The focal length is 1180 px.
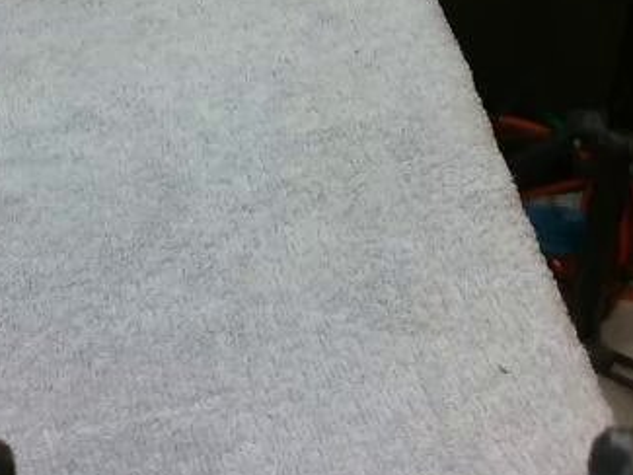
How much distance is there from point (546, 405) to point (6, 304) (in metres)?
0.191

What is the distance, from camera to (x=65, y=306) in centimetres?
42.5

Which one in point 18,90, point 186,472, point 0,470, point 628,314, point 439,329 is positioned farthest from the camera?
point 628,314

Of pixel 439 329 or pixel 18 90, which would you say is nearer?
pixel 439 329

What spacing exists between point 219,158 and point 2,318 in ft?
0.360

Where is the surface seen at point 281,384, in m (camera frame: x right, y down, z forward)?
(-0.012, 0.050, 0.404)

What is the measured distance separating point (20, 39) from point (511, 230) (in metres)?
0.236

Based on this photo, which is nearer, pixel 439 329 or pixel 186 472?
pixel 186 472

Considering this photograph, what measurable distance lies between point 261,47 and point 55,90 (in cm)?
9.3

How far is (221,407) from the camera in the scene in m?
0.398

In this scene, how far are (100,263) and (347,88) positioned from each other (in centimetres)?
13.7

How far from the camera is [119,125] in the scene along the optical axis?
489mm

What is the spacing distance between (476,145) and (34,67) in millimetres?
195

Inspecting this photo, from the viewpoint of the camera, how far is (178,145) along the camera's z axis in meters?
0.481

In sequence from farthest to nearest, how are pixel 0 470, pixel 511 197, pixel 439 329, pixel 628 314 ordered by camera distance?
pixel 628 314 → pixel 511 197 → pixel 439 329 → pixel 0 470

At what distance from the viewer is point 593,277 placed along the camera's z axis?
115.4 centimetres

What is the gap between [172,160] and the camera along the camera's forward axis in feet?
1.557

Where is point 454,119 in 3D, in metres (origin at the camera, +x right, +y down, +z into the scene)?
(0.057, -0.049, 0.493)

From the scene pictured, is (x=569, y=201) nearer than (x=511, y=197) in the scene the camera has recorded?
No

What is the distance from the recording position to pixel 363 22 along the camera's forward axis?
21.05 inches

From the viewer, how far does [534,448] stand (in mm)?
390

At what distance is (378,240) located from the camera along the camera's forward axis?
1.469 feet

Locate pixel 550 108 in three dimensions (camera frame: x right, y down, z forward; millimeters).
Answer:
(263, -147, 1359)
